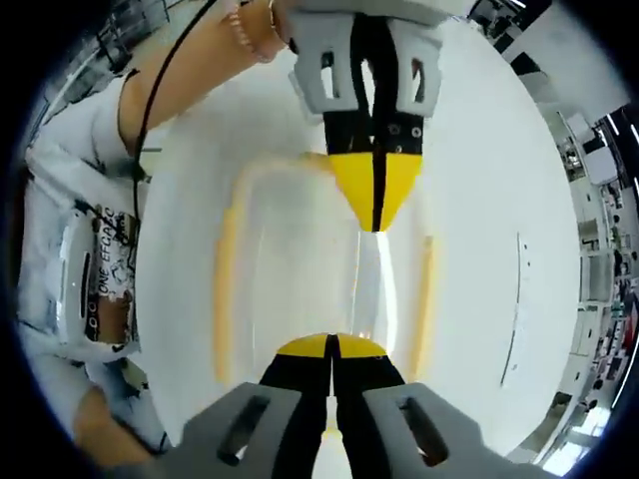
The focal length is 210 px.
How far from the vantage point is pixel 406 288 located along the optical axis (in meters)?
0.223

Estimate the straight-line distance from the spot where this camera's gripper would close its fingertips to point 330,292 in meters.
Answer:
0.083

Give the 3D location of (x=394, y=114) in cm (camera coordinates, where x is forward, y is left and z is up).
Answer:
(9.1, -3.3, 6.7)

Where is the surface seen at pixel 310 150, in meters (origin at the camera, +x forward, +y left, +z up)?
(0.228, 0.024, 0.108)

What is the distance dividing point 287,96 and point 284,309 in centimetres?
27.2

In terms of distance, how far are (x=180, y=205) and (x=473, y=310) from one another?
15.78 inches

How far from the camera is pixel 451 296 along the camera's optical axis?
0.232 m

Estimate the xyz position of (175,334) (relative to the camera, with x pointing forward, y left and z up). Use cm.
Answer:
(17.5, 17.7, -10.4)

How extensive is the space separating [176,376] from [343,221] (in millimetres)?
281

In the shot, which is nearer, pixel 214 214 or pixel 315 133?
pixel 214 214

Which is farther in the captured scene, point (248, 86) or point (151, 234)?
point (248, 86)

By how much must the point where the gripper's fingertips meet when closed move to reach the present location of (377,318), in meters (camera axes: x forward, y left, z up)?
(0.086, -0.040, -0.026)

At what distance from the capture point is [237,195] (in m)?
0.208

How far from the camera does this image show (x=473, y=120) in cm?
29.5

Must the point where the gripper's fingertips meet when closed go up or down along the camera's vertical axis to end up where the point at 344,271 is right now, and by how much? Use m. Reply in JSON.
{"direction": "up", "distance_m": 0.026}

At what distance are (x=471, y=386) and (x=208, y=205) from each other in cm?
45.3

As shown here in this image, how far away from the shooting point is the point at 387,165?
10.2 centimetres

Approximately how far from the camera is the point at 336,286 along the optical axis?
0.695 feet

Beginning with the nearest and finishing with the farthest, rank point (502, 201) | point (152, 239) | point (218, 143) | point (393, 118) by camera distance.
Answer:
point (393, 118), point (152, 239), point (218, 143), point (502, 201)

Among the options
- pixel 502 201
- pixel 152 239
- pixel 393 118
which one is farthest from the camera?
pixel 502 201

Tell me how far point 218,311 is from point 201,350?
0.181ft

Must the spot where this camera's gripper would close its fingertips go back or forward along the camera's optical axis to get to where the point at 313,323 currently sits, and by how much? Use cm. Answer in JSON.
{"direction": "forward", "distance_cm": 7.5}

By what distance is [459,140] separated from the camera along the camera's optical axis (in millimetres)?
274

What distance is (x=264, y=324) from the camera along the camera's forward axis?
0.195 metres

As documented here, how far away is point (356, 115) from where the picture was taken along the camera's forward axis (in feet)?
0.298

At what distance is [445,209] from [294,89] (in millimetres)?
268

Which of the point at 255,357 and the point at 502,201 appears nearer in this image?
the point at 255,357
